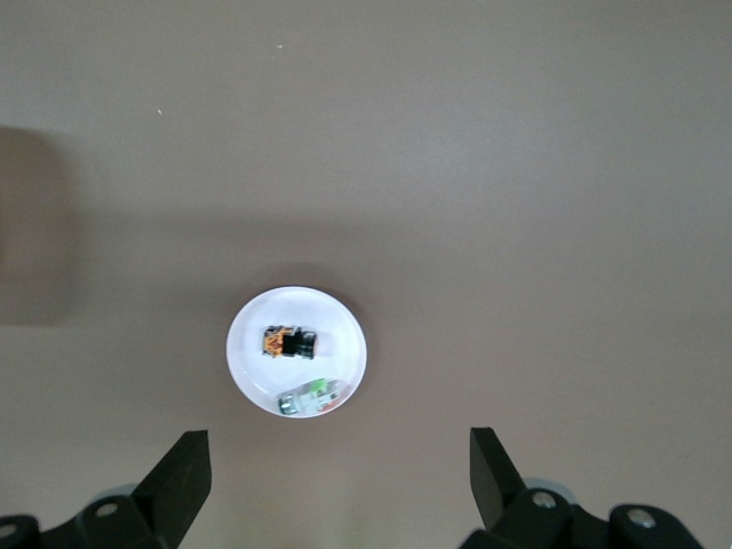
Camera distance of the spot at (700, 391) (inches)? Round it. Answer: About 24 in.
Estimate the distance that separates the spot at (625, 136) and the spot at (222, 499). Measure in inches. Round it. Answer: About 29 in.
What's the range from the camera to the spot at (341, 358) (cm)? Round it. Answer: About 60 cm.
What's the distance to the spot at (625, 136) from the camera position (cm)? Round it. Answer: About 54 cm.
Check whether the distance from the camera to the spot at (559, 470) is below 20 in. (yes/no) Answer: No.
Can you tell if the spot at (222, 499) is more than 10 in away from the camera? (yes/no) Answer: Yes.
